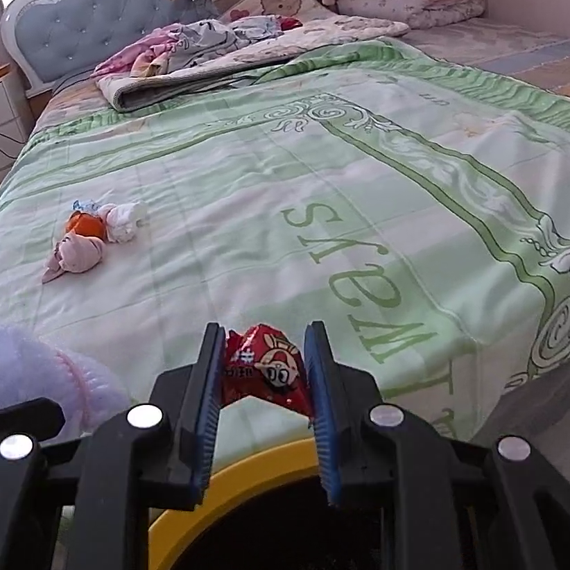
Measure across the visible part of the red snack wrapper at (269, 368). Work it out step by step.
Real size ≈ 2.1 cm
Edge pixels: (265, 401), (275, 328)
Size in the image = √((275 − 265)² + (401 − 328)²) = 74 px
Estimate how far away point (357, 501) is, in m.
0.065
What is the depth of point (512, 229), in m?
0.375
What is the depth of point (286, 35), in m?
1.302
